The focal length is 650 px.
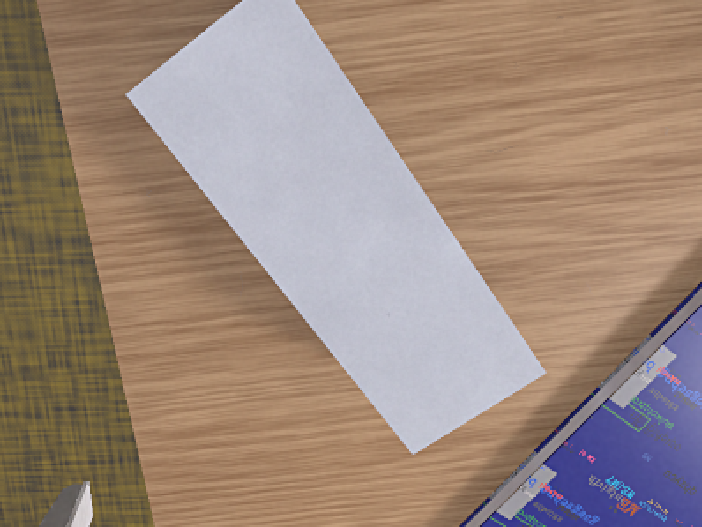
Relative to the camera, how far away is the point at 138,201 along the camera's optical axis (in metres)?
0.24

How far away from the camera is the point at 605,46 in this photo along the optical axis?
0.796ft

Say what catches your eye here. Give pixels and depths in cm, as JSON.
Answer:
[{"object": "block", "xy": [336, 217], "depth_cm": 19.8}, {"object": "book", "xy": [667, 490], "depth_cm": 29.9}]

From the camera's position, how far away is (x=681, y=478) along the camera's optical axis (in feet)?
0.97

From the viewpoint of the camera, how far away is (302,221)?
197mm

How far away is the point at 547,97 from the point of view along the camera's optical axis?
0.25 meters

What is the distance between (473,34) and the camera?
23.5 centimetres

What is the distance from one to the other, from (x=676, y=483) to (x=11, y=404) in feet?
0.94

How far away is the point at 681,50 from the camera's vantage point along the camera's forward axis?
0.25m

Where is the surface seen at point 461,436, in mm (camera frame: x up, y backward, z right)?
(-75, -289, 47)

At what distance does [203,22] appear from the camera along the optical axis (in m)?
0.22

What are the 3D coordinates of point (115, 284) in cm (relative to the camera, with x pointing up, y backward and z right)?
(-0.8, -24.8, -9.3)
